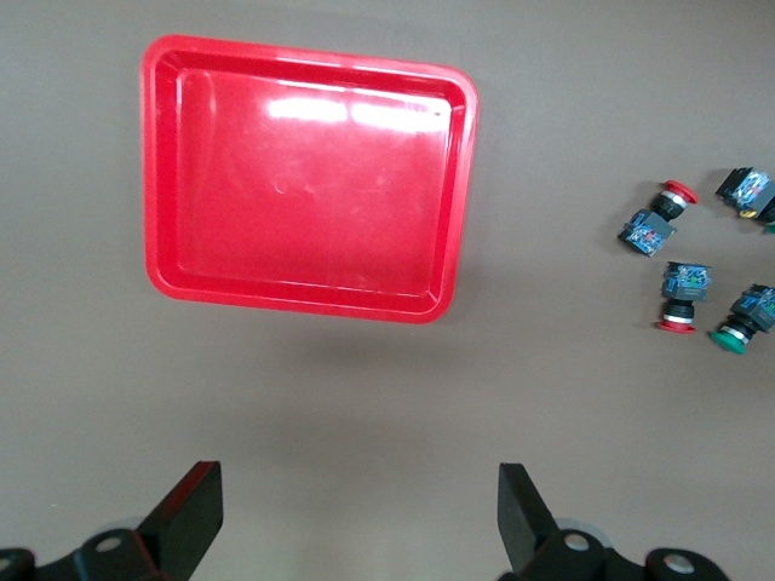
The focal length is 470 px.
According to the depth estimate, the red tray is 0.45 m from the camera.
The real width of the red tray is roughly 0.33 m.
